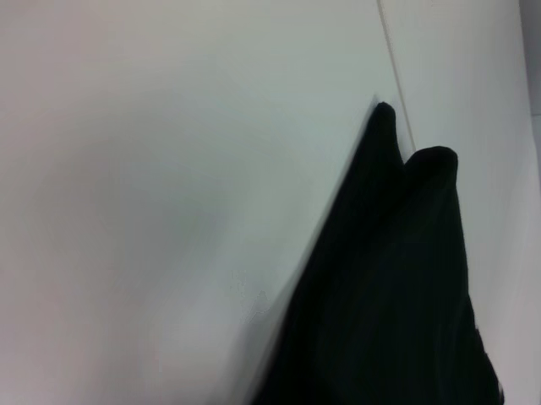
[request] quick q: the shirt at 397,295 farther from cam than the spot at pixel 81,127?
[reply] yes
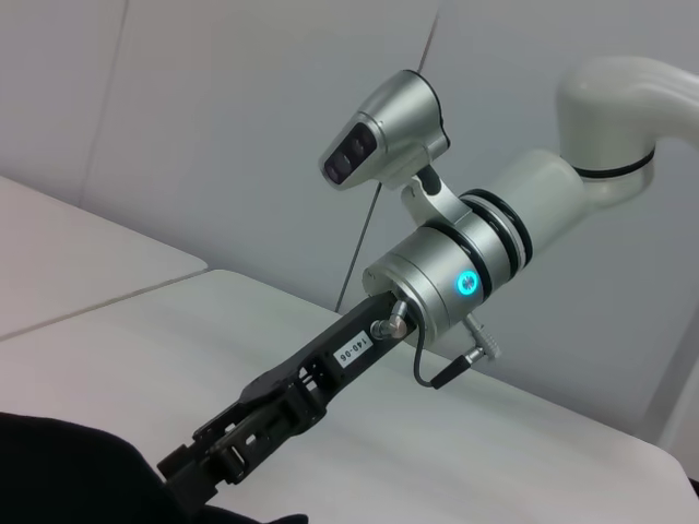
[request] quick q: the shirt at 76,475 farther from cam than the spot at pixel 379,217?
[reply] no
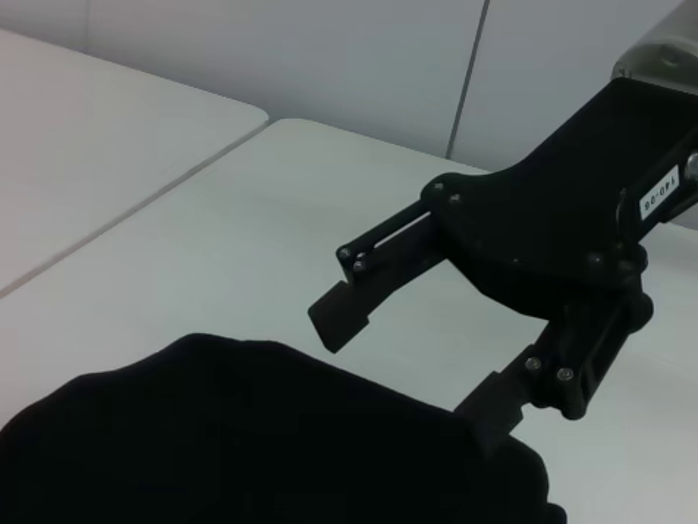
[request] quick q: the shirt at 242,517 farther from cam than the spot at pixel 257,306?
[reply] no
